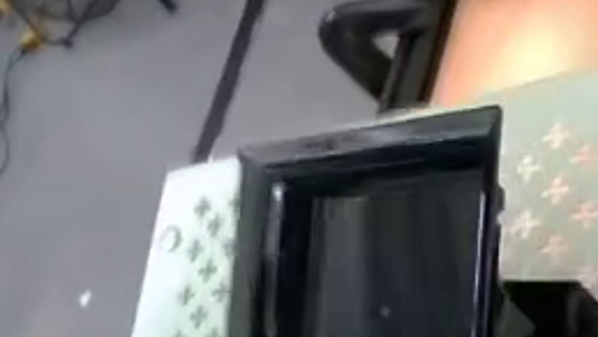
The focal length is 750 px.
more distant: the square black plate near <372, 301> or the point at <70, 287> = the point at <70, 287>
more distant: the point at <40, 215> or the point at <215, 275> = the point at <40, 215>
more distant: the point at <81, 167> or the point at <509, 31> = the point at <81, 167>
